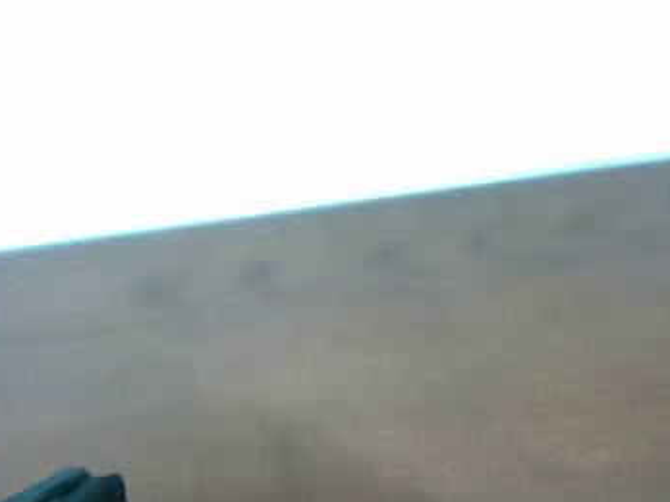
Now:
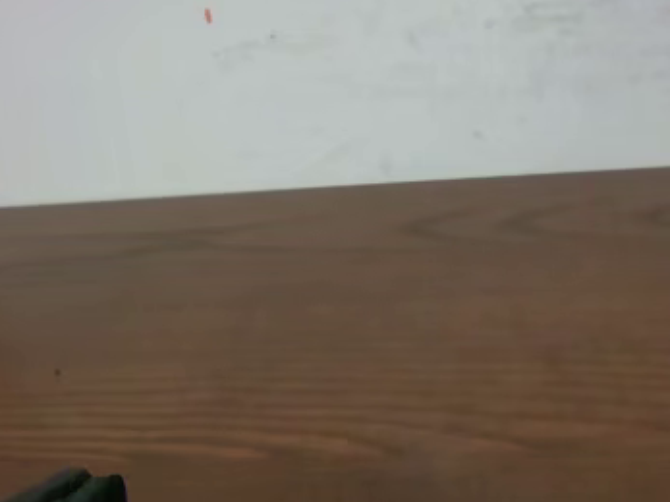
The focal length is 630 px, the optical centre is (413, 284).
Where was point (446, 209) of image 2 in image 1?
[183, 269]
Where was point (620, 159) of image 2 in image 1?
[352, 195]
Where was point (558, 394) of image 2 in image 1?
[291, 490]
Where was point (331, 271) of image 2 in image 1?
[59, 366]
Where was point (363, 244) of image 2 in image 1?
[95, 325]
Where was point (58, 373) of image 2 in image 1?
out of view
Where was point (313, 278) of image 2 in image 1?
[39, 380]
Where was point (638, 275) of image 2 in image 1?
[364, 337]
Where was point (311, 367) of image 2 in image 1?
hidden
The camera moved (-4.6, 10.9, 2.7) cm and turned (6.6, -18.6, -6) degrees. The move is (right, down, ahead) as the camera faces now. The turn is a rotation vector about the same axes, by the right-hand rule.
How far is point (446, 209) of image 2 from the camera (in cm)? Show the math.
Same point in image 1: (183, 269)
Lens distortion: small
Corrected for the turn = (183, 269) rotated by (-6.6, 18.6, 6) degrees = (396, 329)
Disparity in y = 329 - 209 = 120 px
Pixels from centre = 329 - 284 = 45 px
Depth = (focal length * move down - pixels from centre * move ahead) / disparity = (630 * 10.9 - 45 * 2.7) / 120 = (6867 - 121.5) / 120 = 6745.5 / 120 = 56.2 cm
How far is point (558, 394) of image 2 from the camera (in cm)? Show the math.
Same point in image 1: (291, 490)
Lens distortion: small
Corrected for the turn = (291, 490) rotated by (-6.6, 18.6, 6) degrees = (471, 567)
Disparity in y = 567 - 394 = 173 px
Pixels from centre = 567 - 284 = 283 px
Depth = (focal length * move down - pixels from centre * move ahead) / disparity = (630 * 10.9 - 283 * 2.7) / 173 = (6867 - 764.1) / 173 = 6102.9 / 173 = 35.3 cm
